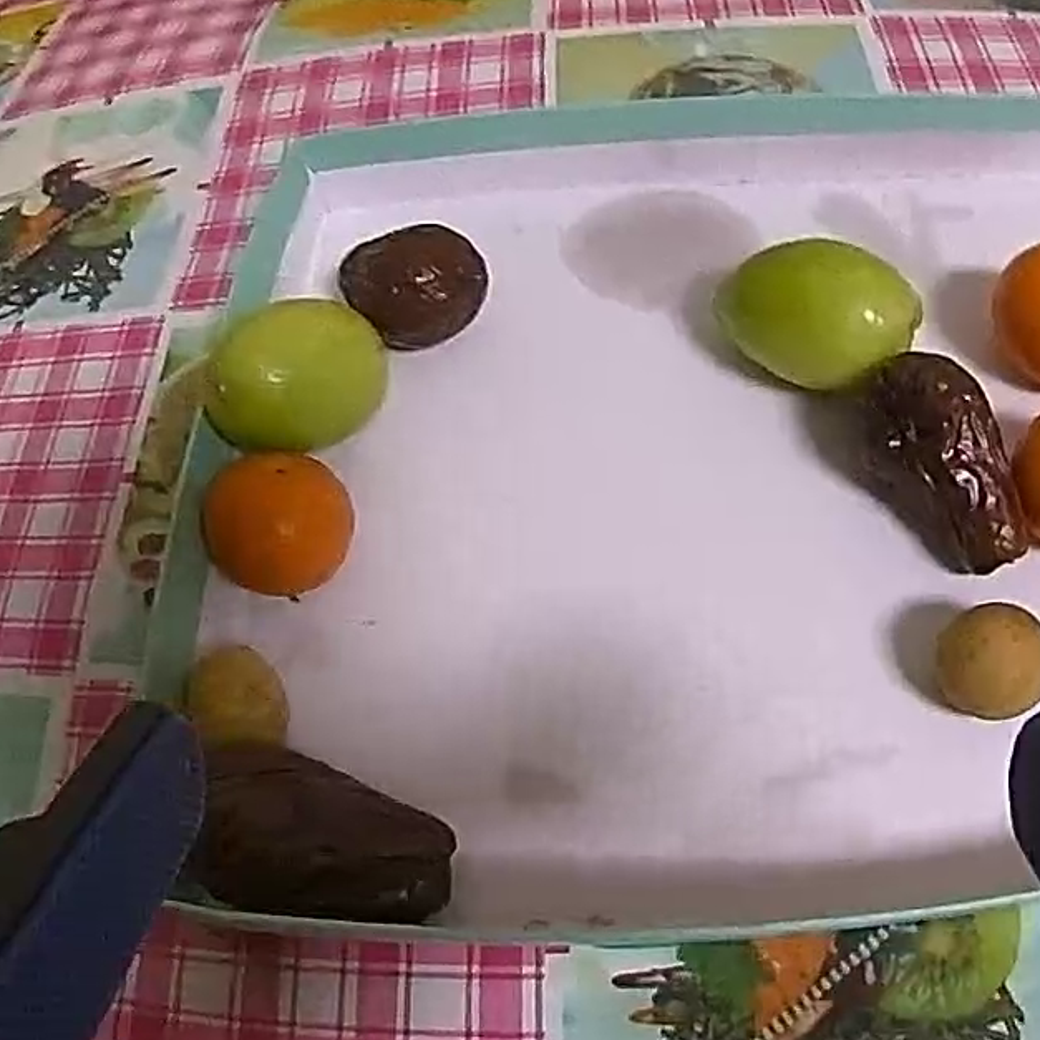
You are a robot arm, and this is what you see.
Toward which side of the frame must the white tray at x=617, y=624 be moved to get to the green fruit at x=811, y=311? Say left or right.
right
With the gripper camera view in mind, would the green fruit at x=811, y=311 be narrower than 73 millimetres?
yes
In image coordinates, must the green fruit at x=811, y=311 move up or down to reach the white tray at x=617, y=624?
down
